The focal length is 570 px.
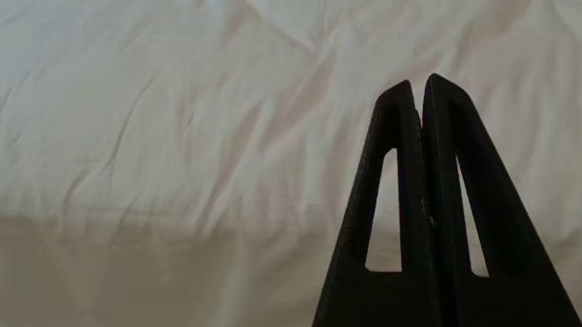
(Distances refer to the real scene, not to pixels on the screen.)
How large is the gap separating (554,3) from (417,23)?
0.392ft

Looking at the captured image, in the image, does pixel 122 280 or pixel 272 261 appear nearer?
pixel 272 261

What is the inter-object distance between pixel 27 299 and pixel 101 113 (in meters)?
0.180

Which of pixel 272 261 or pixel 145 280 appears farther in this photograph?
pixel 145 280

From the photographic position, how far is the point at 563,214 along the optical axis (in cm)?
33.3

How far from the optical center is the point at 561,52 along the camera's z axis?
1.299 feet

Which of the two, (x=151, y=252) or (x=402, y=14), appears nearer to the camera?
(x=151, y=252)

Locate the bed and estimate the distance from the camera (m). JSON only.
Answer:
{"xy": [157, 64], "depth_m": 0.449}

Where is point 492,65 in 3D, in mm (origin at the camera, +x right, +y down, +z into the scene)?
(147, -71, 396)

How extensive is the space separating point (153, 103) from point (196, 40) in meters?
0.070

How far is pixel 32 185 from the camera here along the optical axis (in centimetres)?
41.7

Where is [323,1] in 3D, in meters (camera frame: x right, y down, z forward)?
(0.029, -0.139, 0.479)

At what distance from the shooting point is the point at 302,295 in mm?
405

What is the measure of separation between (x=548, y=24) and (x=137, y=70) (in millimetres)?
321

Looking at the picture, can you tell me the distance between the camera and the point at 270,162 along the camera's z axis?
38.3cm

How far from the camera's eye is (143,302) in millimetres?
464

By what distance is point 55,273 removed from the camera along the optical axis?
18.23 inches

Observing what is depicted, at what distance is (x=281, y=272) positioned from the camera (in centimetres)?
39.5
